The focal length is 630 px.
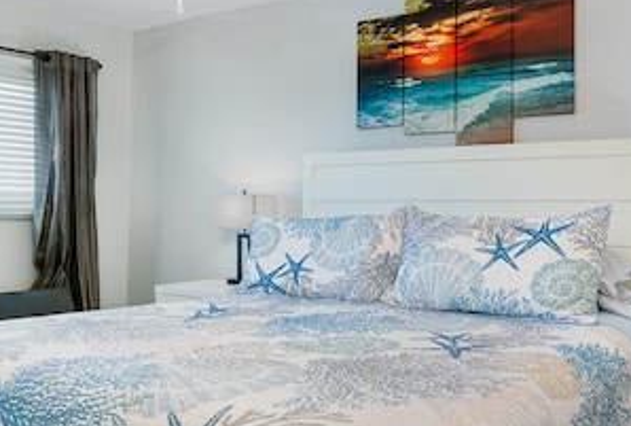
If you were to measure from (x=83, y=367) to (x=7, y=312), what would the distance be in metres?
2.52

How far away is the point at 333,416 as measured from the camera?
1.16m

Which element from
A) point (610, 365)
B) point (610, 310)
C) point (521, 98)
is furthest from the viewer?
point (521, 98)

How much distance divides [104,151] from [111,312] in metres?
2.47

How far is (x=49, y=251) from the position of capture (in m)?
4.19

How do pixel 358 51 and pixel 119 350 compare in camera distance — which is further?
pixel 358 51

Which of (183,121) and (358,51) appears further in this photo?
(183,121)

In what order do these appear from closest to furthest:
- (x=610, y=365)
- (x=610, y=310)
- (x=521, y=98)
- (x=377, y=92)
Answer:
(x=610, y=365) < (x=610, y=310) < (x=521, y=98) < (x=377, y=92)

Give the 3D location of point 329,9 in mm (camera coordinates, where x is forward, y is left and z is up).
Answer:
(3719, -101, 1192)

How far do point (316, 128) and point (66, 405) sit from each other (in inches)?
101

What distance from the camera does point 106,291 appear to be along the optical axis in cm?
468

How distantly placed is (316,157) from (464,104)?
0.94m

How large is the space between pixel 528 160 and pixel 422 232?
72cm

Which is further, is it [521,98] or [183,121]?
[183,121]

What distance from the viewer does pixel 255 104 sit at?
13.4 ft

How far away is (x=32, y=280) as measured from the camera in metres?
4.25

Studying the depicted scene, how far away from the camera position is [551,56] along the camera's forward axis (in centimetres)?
283

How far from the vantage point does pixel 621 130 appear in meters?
2.64

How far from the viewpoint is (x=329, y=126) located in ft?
12.2

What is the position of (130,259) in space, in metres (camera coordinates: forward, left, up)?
(4.80, 1.28, -0.33)

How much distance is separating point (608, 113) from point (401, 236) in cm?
111

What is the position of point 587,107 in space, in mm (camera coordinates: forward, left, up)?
(2746, -1264, 493)

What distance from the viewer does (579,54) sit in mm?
2774
